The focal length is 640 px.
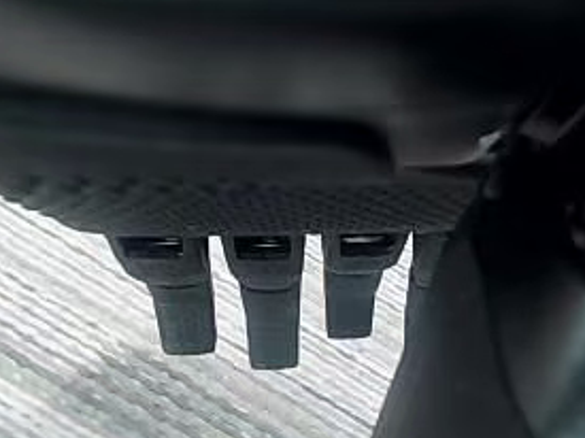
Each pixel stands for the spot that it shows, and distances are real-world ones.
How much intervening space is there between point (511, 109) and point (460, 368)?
0.079 ft

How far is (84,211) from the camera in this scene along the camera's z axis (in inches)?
3.69

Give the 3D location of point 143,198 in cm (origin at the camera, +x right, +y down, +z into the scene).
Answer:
(-1.9, -0.2, 8.8)

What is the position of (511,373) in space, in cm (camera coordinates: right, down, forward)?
(1.9, 1.3, 5.3)

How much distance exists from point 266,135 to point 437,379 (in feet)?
0.095

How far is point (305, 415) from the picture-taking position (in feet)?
0.674

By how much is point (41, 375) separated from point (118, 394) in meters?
0.023

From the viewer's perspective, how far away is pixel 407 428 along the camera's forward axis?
6.3 centimetres

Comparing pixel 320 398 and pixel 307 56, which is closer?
pixel 307 56

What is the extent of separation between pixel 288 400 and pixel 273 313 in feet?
0.189

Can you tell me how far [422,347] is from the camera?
6.5 cm

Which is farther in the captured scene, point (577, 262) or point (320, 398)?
point (320, 398)

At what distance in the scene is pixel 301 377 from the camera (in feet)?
0.700

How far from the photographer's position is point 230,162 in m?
0.071

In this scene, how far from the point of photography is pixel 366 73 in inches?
2.19

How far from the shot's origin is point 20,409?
0.190m

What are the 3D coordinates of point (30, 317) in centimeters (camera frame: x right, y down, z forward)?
(-8.1, 3.1, 20.7)

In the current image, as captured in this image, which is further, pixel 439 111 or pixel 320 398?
pixel 320 398

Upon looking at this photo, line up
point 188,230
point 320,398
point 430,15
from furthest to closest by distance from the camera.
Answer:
point 320,398 > point 188,230 > point 430,15

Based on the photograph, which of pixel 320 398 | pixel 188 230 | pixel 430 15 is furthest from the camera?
pixel 320 398

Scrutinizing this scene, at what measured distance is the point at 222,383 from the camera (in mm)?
206

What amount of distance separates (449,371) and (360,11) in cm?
3.2

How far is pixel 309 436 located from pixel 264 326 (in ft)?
0.183
